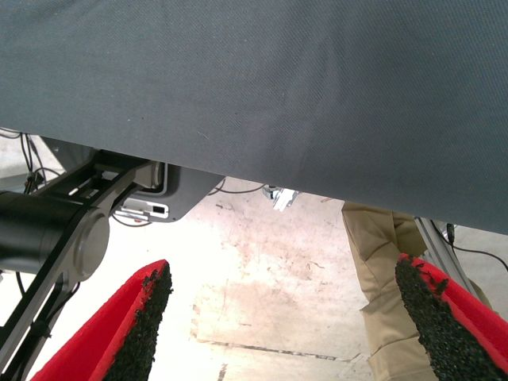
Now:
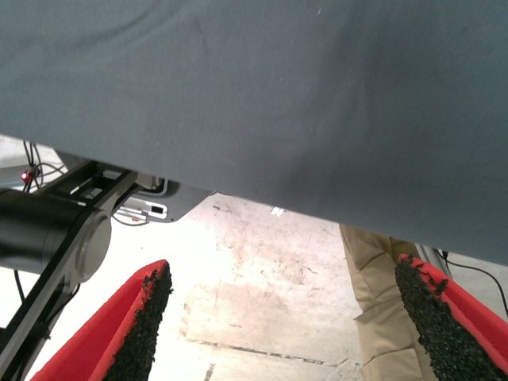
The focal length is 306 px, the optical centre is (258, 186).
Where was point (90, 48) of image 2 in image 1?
[47, 20]
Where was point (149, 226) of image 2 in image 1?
[152, 227]
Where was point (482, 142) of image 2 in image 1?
[461, 97]
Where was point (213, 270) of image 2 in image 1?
[220, 269]
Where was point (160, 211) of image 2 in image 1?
[162, 211]
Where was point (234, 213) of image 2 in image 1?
[237, 211]
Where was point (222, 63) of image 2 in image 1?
[184, 28]
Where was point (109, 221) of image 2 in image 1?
[106, 219]
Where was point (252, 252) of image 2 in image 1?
[258, 250]
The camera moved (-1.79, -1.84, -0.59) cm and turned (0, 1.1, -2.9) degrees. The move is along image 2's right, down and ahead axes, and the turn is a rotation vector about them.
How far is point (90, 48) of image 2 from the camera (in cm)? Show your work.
Same point in image 1: (47, 20)
Lens distortion: small
Corrected for the turn = (47, 20) rotated by (0, -1.1, 2.9) degrees = (47, 7)
Shift in x = 47 - 90 = -43 px
Pixels from centre = 47 - 258 = -211 px
Depth = (focal length · move right - pixels from centre · move ahead) / shift = (306 · (-1.79) - (-211) · (-0.59)) / (-43) = (-547.74 - 124.49) / (-43) = -672.23 / (-43) = 15.6 cm
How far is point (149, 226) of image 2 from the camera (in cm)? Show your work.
Same point in image 1: (152, 227)
Lens distortion: small
Corrected for the turn = (152, 227) rotated by (0, -1.1, 2.9) degrees = (143, 222)
Shift in x = 143 - 149 = -6 px, too small to triangulate
Depth by eye ≈ 161.6 cm
